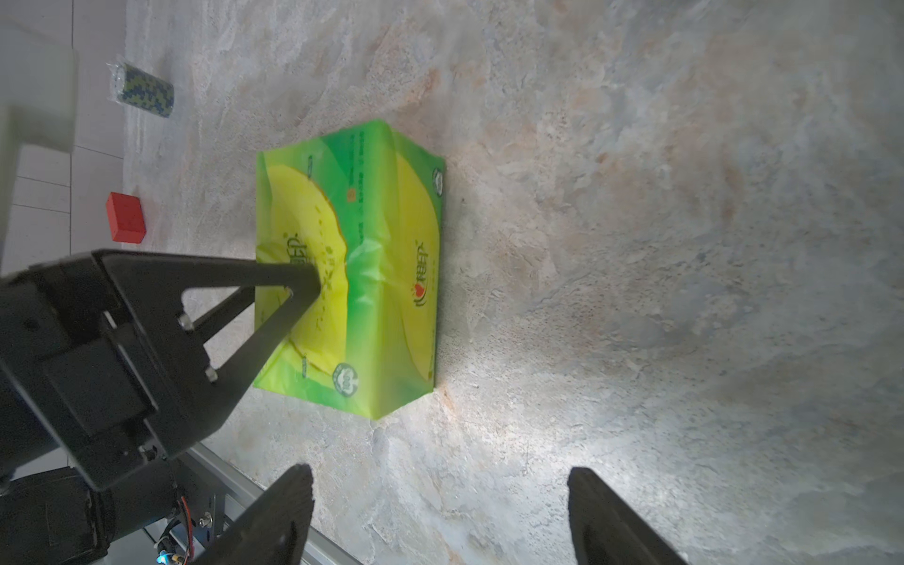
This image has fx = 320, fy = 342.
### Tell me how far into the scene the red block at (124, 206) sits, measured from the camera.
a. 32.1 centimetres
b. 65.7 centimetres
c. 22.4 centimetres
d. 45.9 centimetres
d

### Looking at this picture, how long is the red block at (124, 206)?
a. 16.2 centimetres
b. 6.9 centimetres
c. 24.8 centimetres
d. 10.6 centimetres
b

